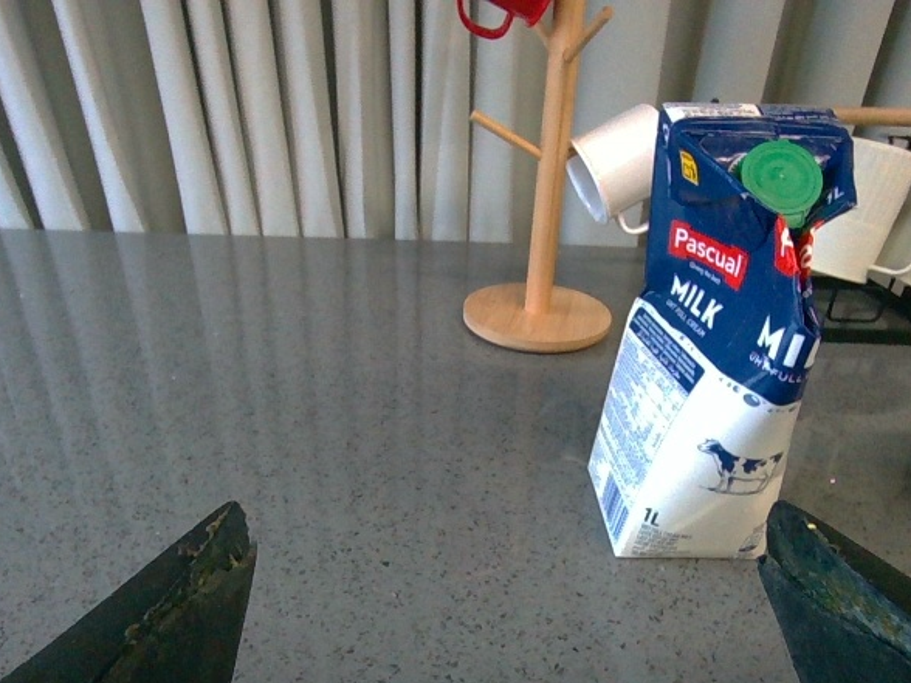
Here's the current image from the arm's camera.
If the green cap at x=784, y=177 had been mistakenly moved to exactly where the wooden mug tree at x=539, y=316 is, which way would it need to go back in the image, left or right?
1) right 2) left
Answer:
1
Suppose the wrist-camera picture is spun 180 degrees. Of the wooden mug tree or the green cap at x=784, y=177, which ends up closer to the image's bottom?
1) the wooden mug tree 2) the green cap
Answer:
2
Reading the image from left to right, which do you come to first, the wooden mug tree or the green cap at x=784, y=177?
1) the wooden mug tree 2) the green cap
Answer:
1
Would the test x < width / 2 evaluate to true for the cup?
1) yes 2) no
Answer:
2
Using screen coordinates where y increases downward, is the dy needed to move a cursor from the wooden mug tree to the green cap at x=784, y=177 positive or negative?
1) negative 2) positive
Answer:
1
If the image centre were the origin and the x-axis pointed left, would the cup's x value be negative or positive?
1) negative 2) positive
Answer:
1
